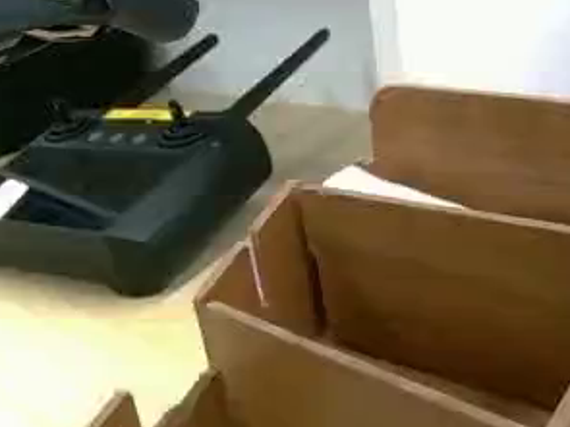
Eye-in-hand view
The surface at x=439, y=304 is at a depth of 0.215 m.
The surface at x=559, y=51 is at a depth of 0.507 m.
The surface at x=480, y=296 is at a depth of 0.205 m.
